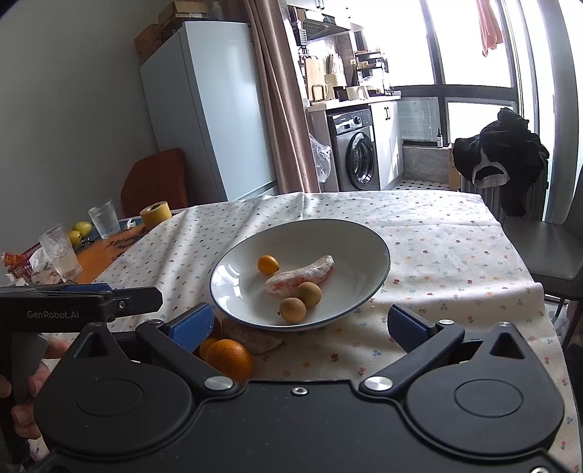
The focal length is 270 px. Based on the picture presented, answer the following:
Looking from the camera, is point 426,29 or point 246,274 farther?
point 426,29

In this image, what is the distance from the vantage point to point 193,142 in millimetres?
1103

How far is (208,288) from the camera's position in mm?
350

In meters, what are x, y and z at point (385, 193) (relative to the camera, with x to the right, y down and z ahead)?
(0.179, -0.096, 0.539)

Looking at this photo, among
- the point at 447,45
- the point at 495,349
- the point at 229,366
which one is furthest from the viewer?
the point at 447,45

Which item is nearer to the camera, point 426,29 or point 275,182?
point 275,182

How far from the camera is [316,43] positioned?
218.9 centimetres

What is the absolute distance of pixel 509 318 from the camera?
0.200 meters

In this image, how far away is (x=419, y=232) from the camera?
1.246 feet

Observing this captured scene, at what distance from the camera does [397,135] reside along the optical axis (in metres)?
2.471

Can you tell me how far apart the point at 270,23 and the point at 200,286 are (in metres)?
1.338

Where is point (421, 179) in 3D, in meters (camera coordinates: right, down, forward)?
(1.288, -0.640, 2.627)

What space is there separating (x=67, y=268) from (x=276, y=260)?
511 millimetres

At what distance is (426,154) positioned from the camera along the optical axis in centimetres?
246.0

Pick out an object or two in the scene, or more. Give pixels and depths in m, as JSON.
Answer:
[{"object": "plate", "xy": [364, 240], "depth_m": 0.333}, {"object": "orange", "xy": [230, 358], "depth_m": 0.203}]

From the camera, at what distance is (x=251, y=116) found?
1.182 metres

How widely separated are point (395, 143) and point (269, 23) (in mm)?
1787

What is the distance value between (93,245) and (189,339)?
78.7 centimetres
